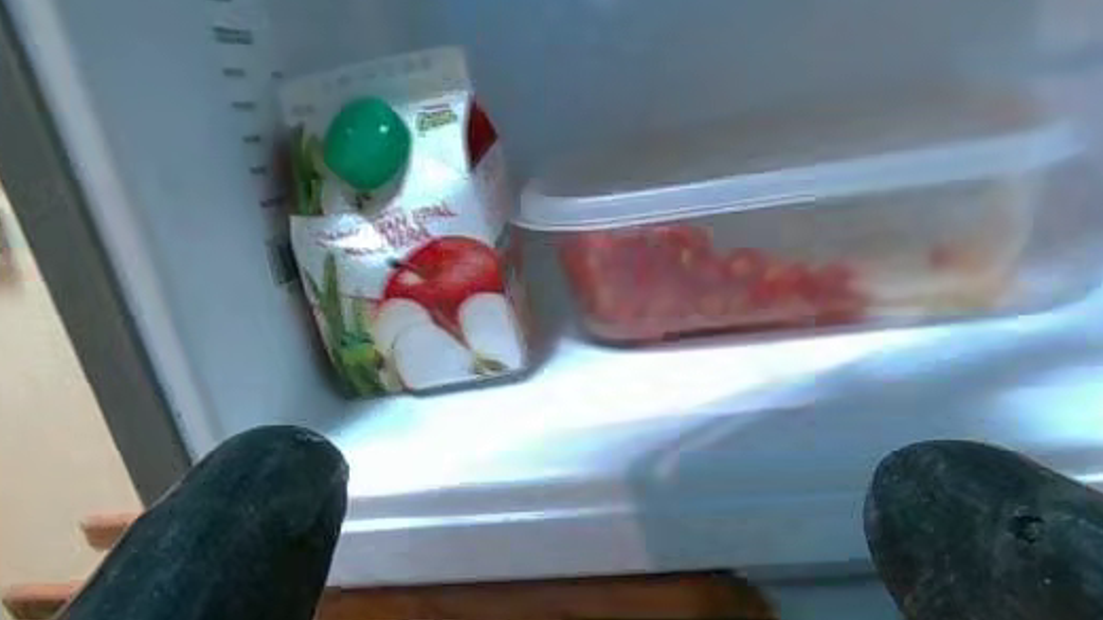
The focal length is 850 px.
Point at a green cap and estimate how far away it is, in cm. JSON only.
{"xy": [367, 142], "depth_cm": 26.6}
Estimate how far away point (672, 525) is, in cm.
23.1
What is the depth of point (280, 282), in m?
0.274
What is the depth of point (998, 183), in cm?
24.6
